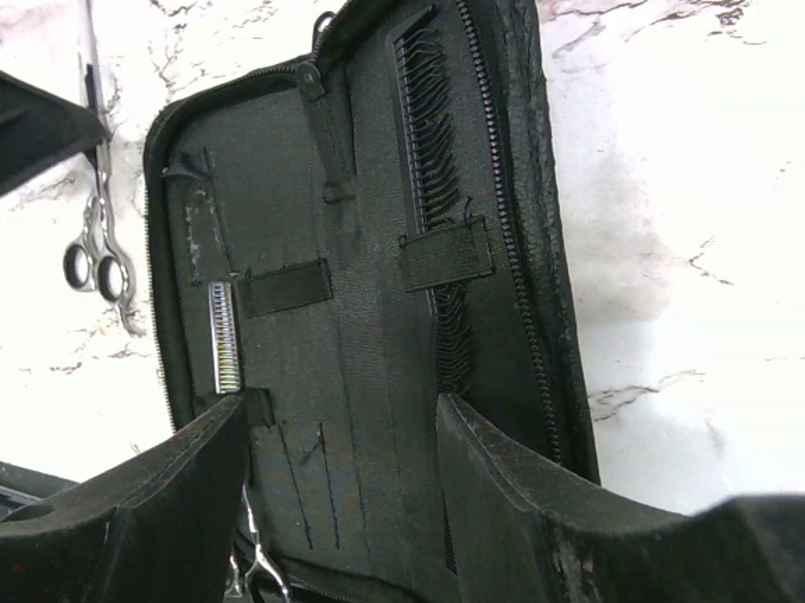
If this photo were printed on thin paper and held up to a light, would the strap @ (450, 254) look to the right or left of the plain scissors @ (98, 263) when seen from the back?
(1) left (2) right
(1) left
To bring the plain scissors @ (98, 263) within the gripper's grasp, should the gripper travel toward the camera image's left side?
(1) yes (2) no
(1) yes
Would `dist(the plain scissors @ (98, 263)) < dist(the strap @ (450, 254))` evaluate to true, with dist measured from the camera?
(1) yes (2) no
(2) no
